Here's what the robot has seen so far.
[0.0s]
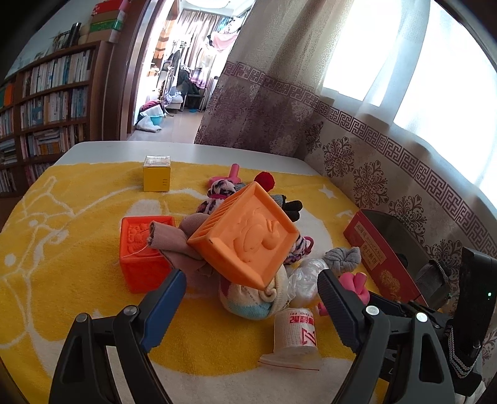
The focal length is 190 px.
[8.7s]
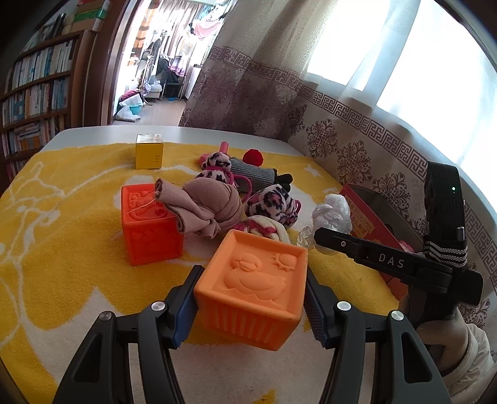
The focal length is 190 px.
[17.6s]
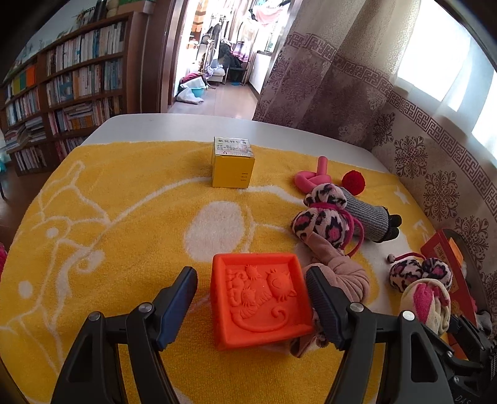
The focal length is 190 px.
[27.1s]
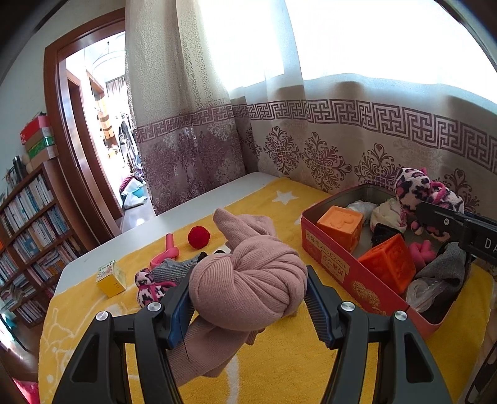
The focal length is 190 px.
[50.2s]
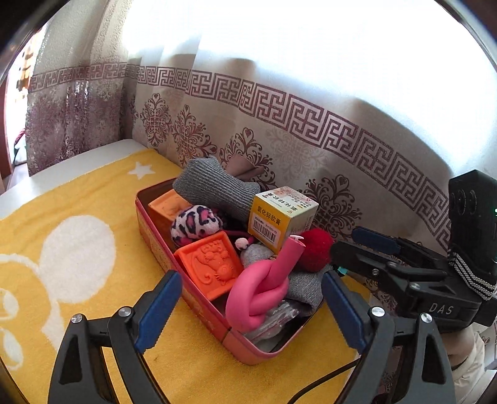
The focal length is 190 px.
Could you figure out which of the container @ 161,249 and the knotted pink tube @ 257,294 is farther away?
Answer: container
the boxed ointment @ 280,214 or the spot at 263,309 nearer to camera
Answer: spot at 263,309
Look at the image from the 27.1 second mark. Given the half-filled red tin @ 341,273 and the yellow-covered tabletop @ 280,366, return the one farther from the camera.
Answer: half-filled red tin
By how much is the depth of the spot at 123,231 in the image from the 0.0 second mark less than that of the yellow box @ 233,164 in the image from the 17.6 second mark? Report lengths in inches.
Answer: 2.5
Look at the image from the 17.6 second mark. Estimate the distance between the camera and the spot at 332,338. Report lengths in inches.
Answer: 2.7
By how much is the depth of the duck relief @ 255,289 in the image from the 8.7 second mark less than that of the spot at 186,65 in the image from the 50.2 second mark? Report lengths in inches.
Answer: 7.4
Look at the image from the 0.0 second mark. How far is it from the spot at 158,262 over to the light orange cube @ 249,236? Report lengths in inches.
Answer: 3.1
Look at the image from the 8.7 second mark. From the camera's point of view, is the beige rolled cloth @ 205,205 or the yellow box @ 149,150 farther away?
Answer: yellow box
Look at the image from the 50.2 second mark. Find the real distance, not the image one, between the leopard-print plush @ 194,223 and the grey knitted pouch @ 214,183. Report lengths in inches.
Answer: 1.8
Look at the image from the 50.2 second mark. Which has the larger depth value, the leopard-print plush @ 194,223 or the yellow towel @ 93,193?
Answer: yellow towel
